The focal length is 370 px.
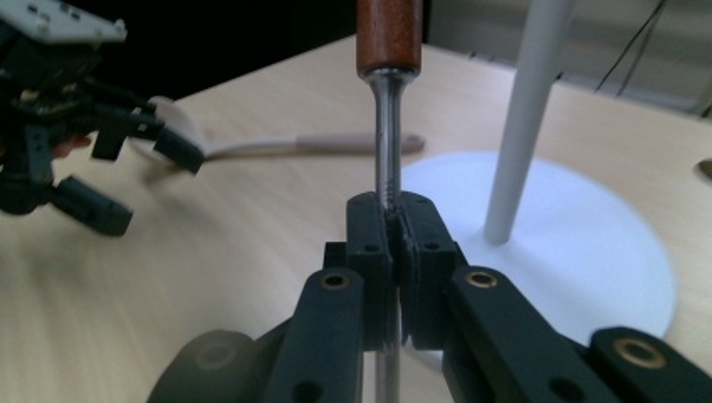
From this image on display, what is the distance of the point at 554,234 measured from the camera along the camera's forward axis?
9.94 inches

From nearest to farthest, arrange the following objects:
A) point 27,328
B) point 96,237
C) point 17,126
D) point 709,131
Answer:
1. point 17,126
2. point 27,328
3. point 96,237
4. point 709,131

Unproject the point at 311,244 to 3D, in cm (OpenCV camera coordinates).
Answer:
(-3.3, 3.3, 28.1)

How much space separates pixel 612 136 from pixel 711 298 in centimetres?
18.1

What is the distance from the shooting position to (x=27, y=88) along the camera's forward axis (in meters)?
0.21

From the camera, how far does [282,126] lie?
0.42 m

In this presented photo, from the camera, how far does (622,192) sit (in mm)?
292

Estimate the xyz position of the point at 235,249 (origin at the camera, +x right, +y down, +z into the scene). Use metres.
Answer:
(-0.092, 0.037, 0.284)

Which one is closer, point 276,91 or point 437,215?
point 437,215

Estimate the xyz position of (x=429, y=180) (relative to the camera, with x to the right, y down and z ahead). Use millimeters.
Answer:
(64, -18, 311)

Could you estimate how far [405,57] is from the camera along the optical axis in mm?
98

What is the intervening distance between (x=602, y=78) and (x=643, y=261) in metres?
1.30

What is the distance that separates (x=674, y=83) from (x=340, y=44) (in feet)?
3.68

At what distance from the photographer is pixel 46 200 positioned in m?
0.20

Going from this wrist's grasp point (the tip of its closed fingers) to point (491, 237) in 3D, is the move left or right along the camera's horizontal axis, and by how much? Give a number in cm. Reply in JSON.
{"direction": "right", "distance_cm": 8.5}

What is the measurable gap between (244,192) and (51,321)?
0.546ft

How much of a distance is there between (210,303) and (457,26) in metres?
1.63

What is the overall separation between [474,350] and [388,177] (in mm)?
50

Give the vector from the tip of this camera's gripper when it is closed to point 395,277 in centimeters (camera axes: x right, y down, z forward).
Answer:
(0.1, 1.1, -2.2)

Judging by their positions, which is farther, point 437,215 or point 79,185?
point 79,185

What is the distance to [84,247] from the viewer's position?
30.2cm

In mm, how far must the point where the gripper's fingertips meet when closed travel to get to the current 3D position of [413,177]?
211

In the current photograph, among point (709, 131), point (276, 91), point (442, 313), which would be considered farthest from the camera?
point (276, 91)

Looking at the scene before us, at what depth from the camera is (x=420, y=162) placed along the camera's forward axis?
33.1 cm

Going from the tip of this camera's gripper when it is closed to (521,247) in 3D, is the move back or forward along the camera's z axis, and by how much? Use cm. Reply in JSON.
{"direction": "forward", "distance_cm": 13.4}

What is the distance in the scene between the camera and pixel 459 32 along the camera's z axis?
5.118 ft

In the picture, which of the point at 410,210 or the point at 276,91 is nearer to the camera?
the point at 410,210
